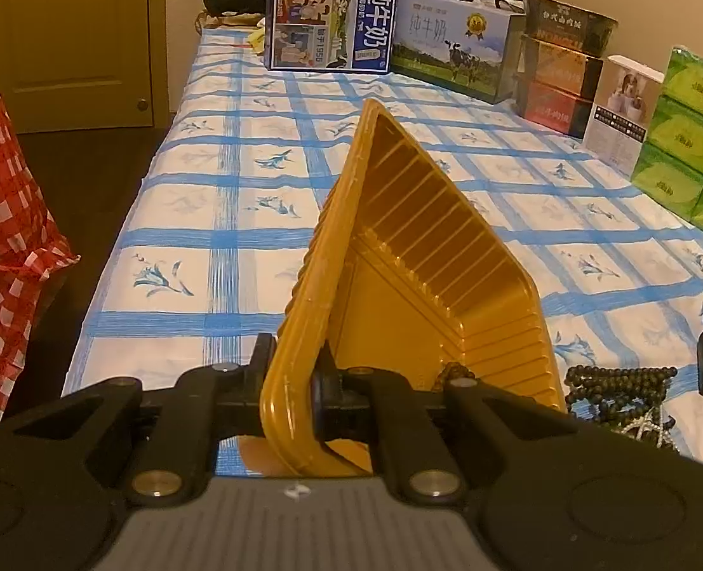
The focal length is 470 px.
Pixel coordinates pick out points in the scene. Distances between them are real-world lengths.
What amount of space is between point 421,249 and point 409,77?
31.47 inches

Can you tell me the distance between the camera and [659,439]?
0.968 feet

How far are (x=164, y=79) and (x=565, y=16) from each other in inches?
60.57

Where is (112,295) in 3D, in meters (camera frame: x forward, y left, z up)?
(0.346, 0.190, -0.011)

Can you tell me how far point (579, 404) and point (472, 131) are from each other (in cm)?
56.3

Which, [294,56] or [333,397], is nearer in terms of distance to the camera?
[333,397]

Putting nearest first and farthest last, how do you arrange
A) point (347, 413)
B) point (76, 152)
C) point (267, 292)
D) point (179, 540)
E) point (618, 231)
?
1. point (179, 540)
2. point (347, 413)
3. point (267, 292)
4. point (618, 231)
5. point (76, 152)

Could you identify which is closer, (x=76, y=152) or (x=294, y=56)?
(x=294, y=56)

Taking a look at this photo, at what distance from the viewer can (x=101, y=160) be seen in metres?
1.54

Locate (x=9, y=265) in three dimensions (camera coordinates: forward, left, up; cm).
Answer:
(58.9, 52.1, 1.8)

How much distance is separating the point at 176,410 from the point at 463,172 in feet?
1.97

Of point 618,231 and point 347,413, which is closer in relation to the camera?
point 347,413

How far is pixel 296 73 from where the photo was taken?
3.037 ft

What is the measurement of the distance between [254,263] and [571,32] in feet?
2.51

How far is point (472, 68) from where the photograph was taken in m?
0.92

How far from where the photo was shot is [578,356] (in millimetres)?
364

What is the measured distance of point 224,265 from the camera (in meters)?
0.40

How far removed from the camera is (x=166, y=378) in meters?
0.29

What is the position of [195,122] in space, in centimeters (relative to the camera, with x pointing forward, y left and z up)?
(64.7, 23.0, 24.0)

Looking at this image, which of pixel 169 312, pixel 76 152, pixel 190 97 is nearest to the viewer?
pixel 169 312

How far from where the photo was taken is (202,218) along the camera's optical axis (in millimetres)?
446

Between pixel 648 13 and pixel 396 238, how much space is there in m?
1.52

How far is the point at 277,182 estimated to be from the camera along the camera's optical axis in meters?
0.53
